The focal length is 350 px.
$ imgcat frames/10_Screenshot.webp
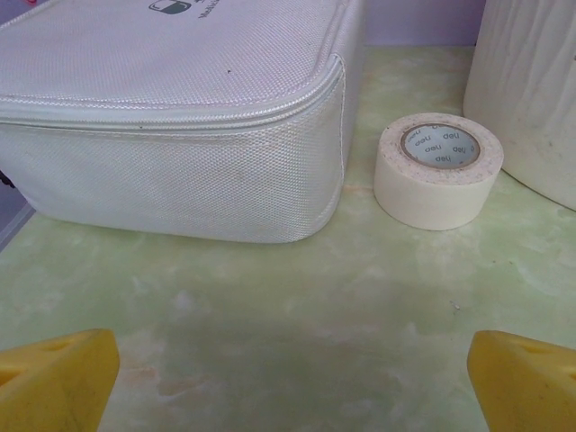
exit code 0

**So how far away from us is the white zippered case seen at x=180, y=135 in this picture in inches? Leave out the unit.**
6.1

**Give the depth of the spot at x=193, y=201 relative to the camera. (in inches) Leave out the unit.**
7.4

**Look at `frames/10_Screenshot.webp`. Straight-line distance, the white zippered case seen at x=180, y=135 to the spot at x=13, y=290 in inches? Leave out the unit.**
5.6

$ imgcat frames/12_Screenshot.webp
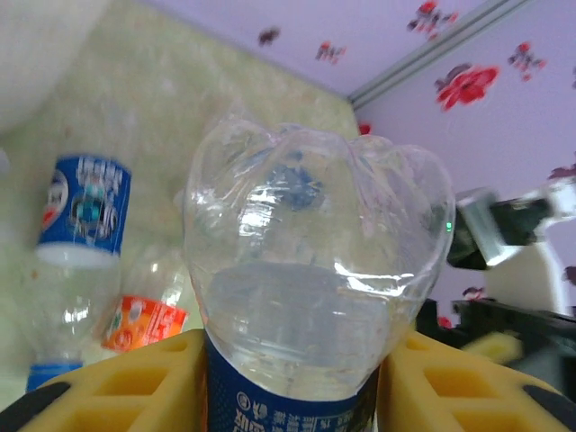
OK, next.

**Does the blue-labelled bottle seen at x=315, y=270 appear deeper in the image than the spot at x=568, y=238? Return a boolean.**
False

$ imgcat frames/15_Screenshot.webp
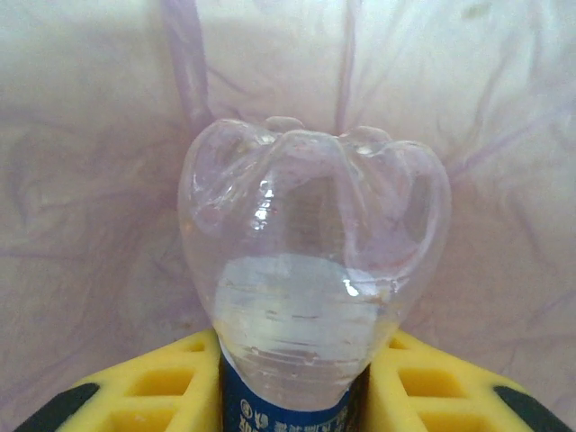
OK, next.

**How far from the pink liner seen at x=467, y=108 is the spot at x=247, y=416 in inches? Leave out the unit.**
5.5

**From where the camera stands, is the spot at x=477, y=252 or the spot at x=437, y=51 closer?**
spot at x=437, y=51

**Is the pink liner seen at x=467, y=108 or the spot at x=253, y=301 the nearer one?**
spot at x=253, y=301

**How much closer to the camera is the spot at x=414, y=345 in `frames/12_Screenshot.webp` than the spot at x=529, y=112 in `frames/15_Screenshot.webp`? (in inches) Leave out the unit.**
1.8

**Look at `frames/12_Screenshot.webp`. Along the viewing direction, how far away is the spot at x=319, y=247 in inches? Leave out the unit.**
3.3

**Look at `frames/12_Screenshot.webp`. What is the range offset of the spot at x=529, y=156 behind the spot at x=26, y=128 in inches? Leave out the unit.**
12.7

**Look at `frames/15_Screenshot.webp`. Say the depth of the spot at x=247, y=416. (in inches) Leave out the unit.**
2.8

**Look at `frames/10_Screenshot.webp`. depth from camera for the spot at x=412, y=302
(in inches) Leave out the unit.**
6.9

